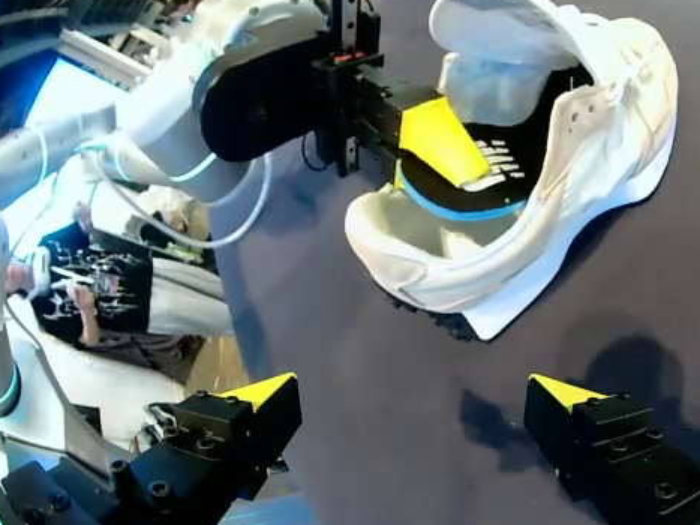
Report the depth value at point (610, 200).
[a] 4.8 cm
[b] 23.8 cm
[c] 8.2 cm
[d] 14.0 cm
[d] 14.0 cm
